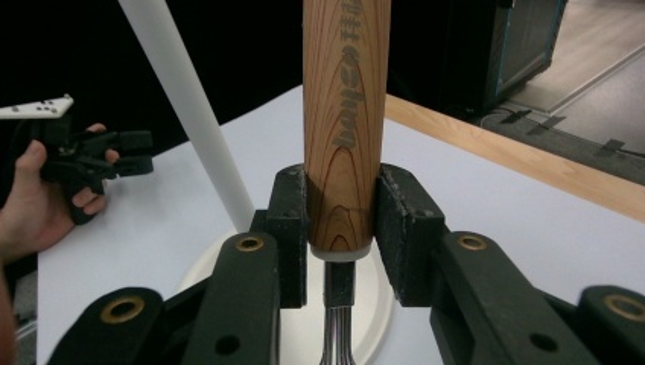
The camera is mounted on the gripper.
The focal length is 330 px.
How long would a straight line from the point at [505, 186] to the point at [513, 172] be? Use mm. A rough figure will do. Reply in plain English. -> Somewhere around 26 mm.
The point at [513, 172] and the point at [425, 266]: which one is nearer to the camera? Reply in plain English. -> Going with the point at [425, 266].
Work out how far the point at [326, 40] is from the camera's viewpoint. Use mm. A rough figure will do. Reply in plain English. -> Looks like 84 mm.
